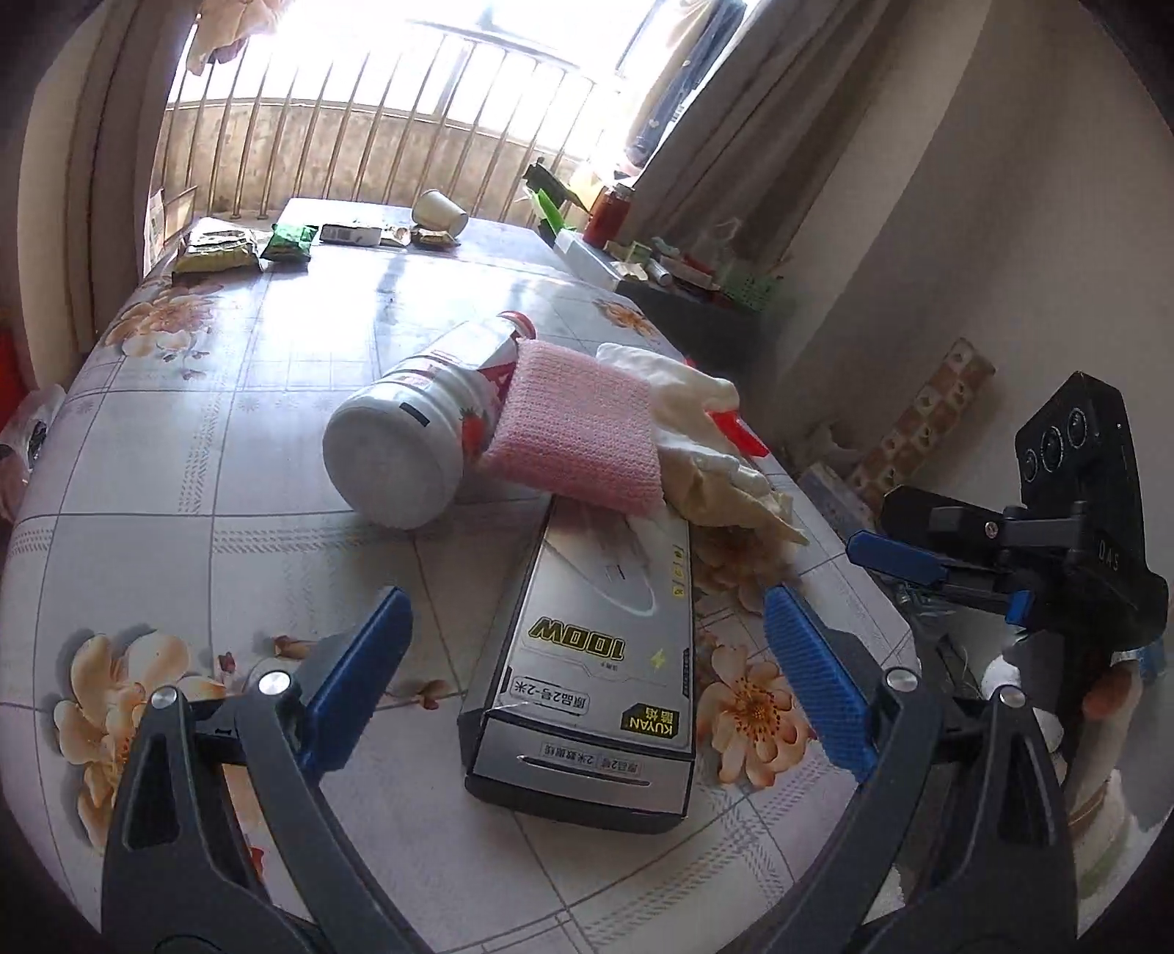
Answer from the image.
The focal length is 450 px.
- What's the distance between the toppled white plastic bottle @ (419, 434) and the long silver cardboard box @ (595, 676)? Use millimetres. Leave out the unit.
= 114
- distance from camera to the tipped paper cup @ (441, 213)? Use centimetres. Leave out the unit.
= 65.2
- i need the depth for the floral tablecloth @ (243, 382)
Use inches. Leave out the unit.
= 8.7
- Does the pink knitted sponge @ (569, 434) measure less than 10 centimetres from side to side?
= yes
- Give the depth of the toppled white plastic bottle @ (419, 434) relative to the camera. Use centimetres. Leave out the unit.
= 16.6
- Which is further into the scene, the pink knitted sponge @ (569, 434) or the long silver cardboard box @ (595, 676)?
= pink knitted sponge
